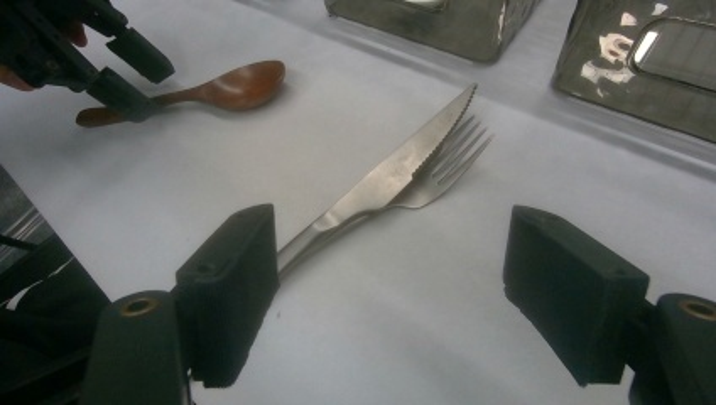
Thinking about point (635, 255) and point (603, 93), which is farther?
point (603, 93)

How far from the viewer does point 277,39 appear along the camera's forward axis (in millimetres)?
304

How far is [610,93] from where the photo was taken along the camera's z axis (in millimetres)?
205

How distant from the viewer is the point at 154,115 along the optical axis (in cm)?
28.9

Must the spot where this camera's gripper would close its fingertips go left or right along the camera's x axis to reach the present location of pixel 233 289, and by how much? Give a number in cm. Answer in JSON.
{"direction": "left", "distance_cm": 3.2}

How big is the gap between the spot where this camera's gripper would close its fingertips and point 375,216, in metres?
0.100

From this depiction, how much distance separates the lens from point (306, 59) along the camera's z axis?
286 millimetres

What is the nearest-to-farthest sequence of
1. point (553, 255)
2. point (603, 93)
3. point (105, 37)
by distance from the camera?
point (553, 255) < point (603, 93) < point (105, 37)

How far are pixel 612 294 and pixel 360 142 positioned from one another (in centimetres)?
18.7

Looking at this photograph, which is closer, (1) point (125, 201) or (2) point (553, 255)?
(2) point (553, 255)

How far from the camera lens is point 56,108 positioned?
317 millimetres

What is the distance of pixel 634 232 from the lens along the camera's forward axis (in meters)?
0.181

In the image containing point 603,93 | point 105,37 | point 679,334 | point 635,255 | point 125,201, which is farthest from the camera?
point 105,37

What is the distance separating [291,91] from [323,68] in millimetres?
31

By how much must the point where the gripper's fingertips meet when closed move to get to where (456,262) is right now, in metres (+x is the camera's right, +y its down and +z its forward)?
(0.043, 0.025, 0.079)

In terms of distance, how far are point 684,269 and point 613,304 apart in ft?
0.485

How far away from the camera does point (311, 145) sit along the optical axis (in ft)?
0.804

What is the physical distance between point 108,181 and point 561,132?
0.306 metres

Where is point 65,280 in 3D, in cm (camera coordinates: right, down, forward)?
(-23.4, 6.3, 29.2)

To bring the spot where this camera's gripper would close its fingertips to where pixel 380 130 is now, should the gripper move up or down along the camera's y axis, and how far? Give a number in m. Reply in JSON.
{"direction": "up", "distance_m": 0.053}

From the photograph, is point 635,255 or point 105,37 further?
point 105,37

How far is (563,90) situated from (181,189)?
254mm

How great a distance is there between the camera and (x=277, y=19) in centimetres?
31.7

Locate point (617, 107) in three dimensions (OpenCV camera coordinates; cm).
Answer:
(14.9, -5.5, 20.9)

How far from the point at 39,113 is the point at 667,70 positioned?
1.481 feet

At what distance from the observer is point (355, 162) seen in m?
0.232

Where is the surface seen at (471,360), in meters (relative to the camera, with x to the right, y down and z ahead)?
(0.053, 0.073, 0.169)
